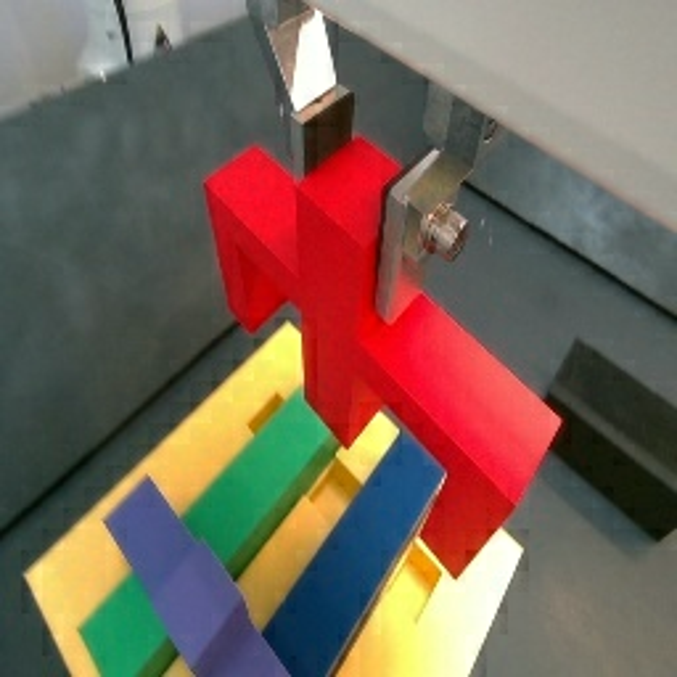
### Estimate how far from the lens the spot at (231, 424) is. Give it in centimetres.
31.8 centimetres.

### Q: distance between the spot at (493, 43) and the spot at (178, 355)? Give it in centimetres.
37.8 centimetres.

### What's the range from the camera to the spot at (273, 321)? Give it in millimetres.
450 millimetres.

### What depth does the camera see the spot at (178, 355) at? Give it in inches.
15.6 inches.

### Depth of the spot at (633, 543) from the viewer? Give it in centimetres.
34.3 centimetres.

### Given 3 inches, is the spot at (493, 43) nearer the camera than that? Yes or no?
Yes.

